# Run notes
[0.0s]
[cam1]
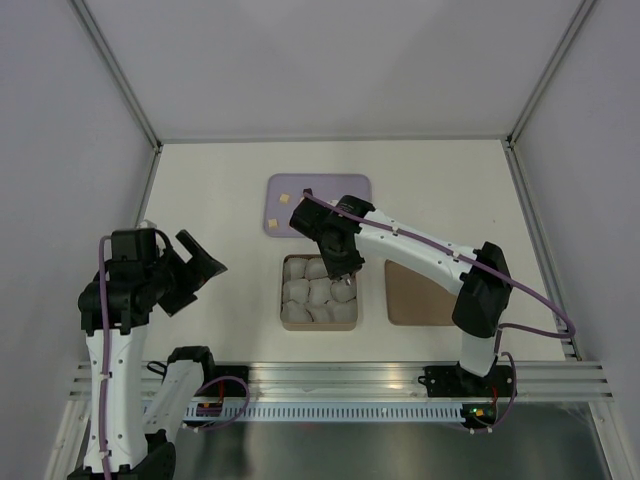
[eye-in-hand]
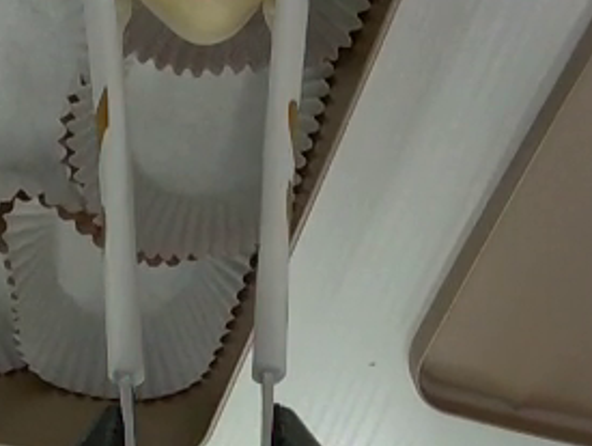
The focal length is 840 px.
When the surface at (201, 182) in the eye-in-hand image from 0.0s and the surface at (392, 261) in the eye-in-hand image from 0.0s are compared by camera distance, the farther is the surface at (392, 261) in the eye-in-hand image from 0.0s.
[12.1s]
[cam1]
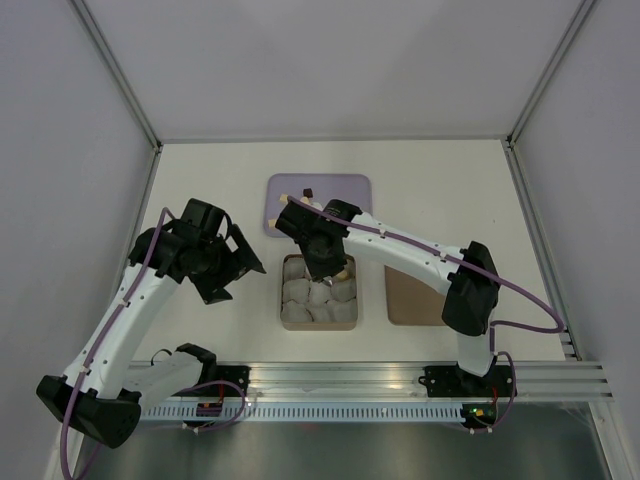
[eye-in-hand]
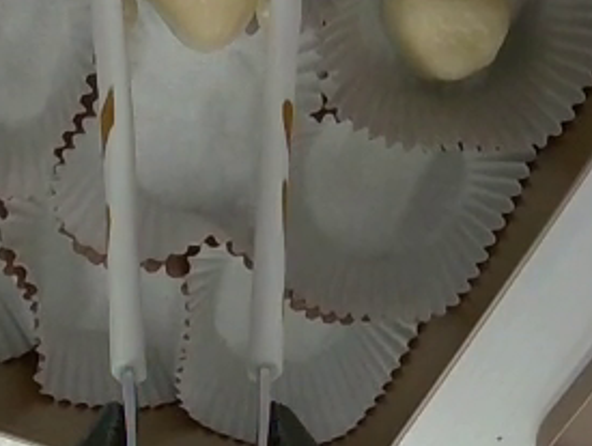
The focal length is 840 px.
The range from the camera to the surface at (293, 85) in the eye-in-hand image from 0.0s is 6.3 inches.
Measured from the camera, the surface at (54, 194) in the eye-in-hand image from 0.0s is 9.2 inches away.
